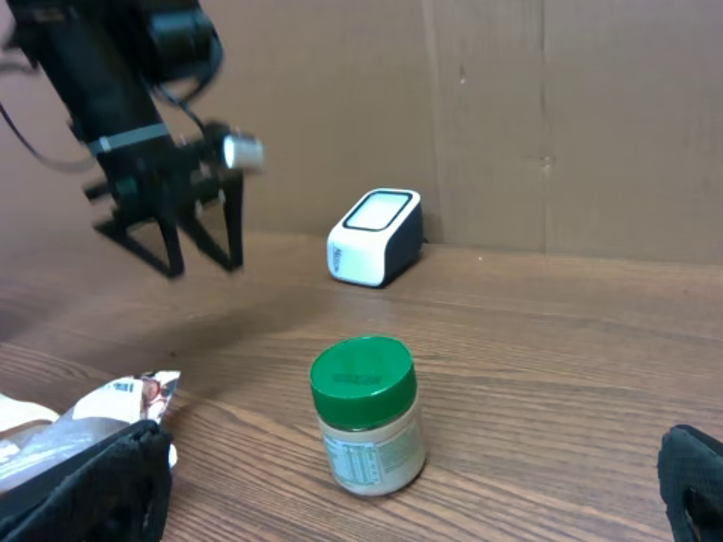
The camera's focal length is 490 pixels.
How wide does the hand have to open to take the green-lidded jar located at 362,371, in centimeters?

6.2

What's the distance to the green-lidded jar located at 362,371 from the camera position, in centimeters?

30.4

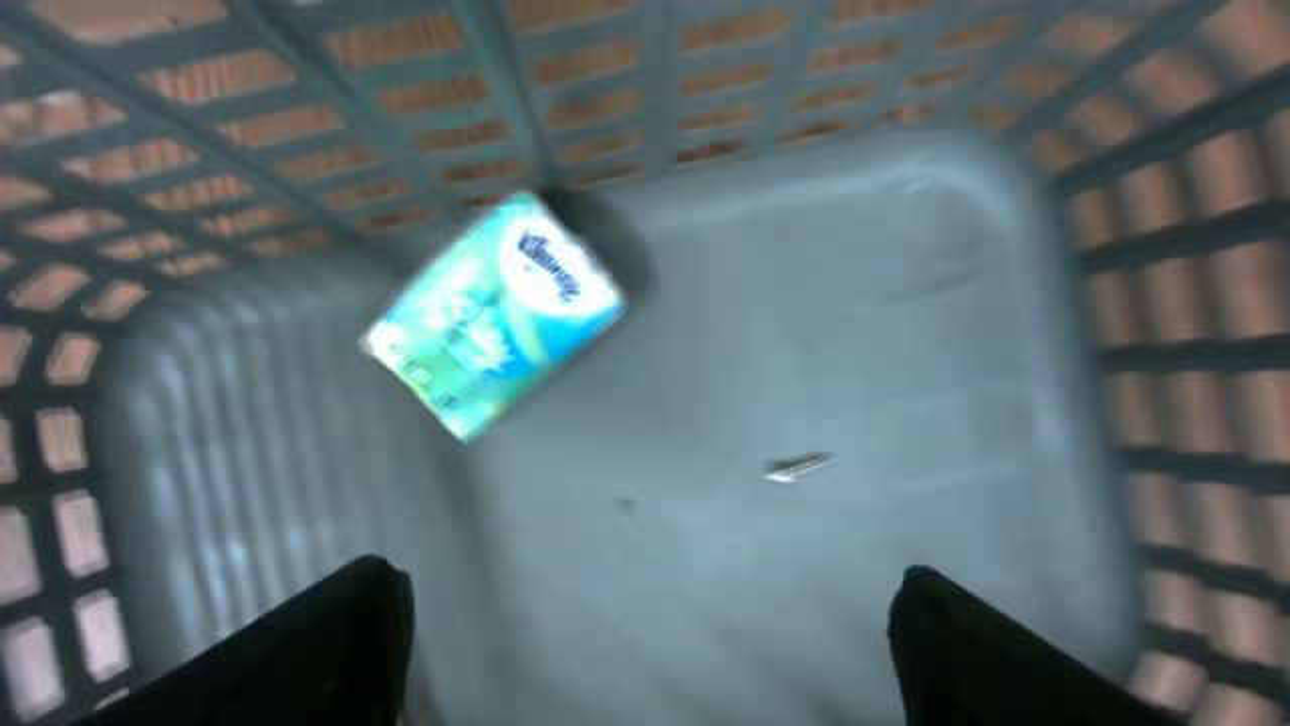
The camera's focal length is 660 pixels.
How wide does the hand have to open to take the teal packet located at 512,299, in centimeters?

5.2

What's the distance to the teal packet located at 512,299 from the camera position, in centimeters?

21.4

